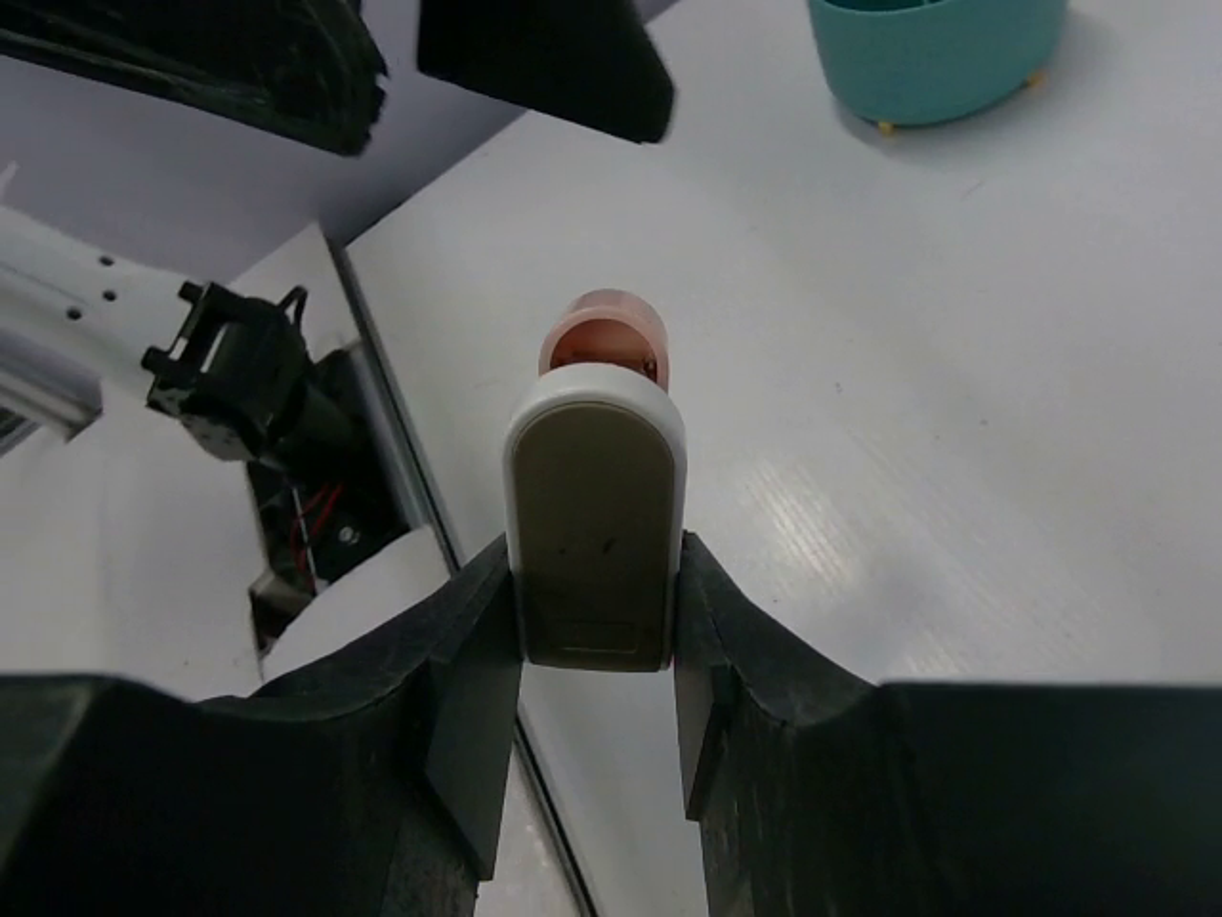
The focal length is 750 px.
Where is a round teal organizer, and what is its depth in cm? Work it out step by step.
Pixel: (905, 62)
Opposite edges: (821, 63), (1045, 63)
Span in the image = 1045 - 821 = 224 px
True span ~ 13.1 cm
Depth = focal length * true span / span in the image = 750 * 13.1 / 224 = 43.9 cm
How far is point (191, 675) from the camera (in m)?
0.507
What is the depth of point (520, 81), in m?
0.176
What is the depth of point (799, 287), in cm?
46.0
